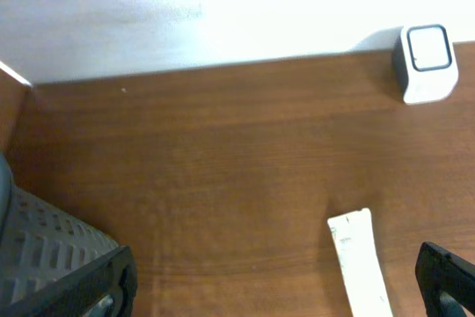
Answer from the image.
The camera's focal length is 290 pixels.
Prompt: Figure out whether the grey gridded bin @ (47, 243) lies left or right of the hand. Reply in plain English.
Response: Measured against the claw, the grey gridded bin @ (47, 243) lies left.

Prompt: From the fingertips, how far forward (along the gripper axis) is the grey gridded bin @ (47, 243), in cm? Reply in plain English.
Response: Depth-wise, along the approach, the grey gridded bin @ (47, 243) lies in front of the fingers by 14.0 centimeters.

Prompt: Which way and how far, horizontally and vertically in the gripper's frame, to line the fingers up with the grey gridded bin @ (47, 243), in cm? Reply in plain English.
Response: To line the gripper up with the grey gridded bin @ (47, 243) in its own frame, it should move 22.6 centimeters left and 12.3 centimeters down.

